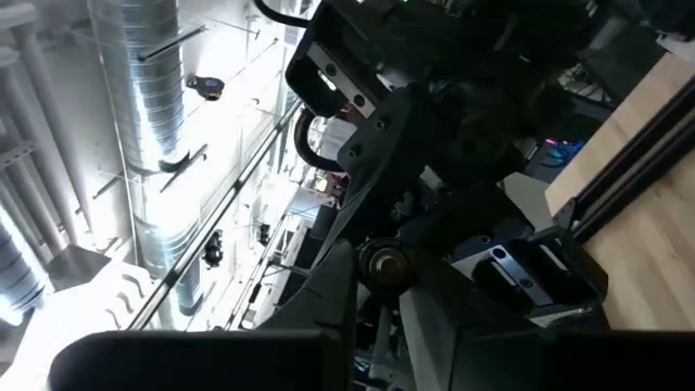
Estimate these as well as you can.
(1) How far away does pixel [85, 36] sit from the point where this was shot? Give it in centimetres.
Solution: 265.4
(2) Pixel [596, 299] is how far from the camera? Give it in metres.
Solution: 0.153
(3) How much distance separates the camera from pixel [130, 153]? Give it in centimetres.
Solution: 316.7
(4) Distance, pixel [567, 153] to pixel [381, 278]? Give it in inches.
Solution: 71.5
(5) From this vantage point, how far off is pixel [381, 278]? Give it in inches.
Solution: 3.7
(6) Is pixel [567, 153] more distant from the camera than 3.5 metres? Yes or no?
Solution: no
